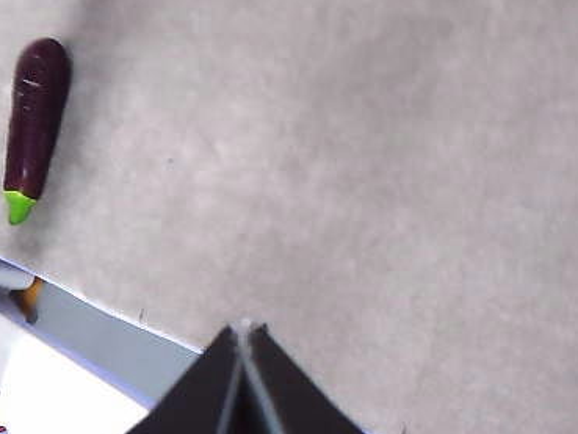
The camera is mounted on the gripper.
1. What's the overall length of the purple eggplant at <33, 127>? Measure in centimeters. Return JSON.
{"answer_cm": 17}
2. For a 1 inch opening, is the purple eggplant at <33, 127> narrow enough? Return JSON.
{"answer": false}
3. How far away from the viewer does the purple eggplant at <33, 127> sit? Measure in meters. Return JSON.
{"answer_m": 0.62}
